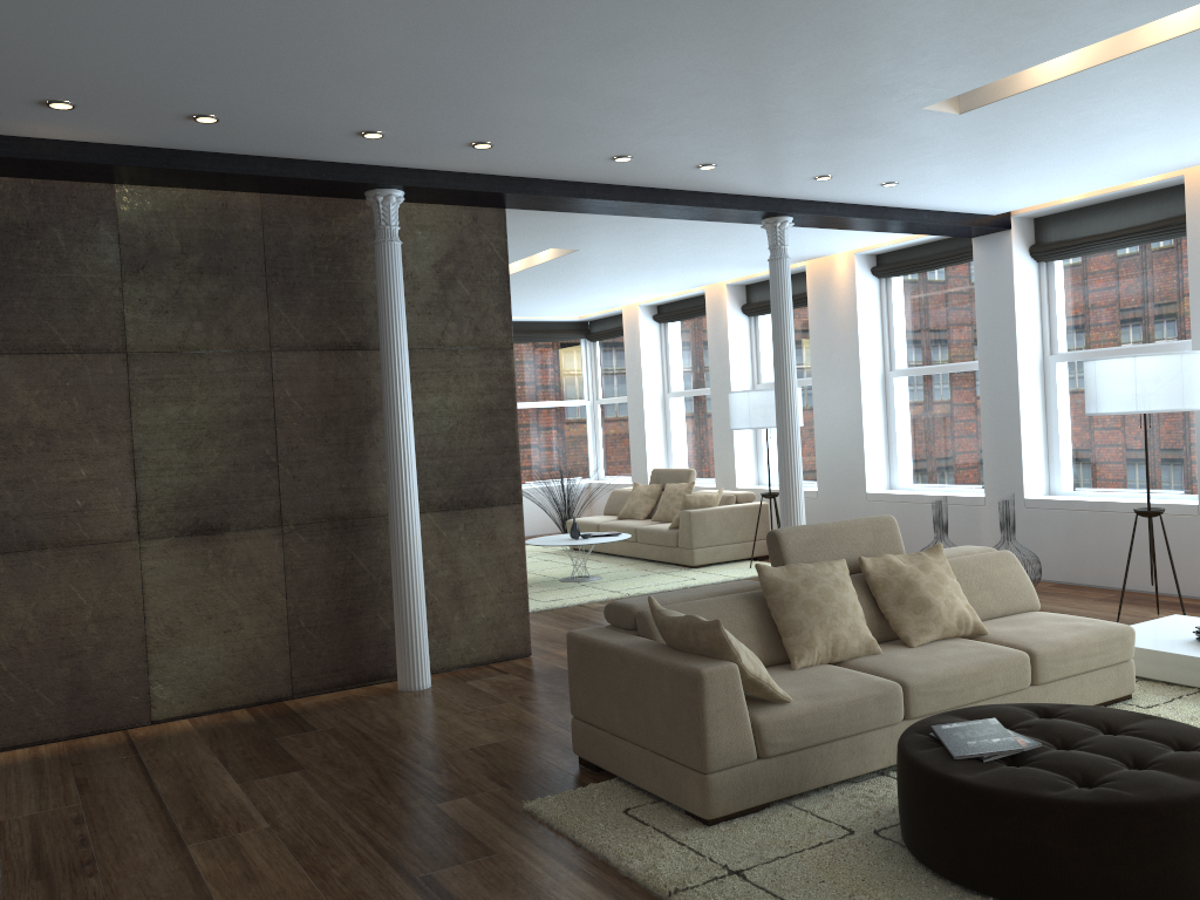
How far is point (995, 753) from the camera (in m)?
3.399
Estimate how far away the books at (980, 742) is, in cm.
341.6
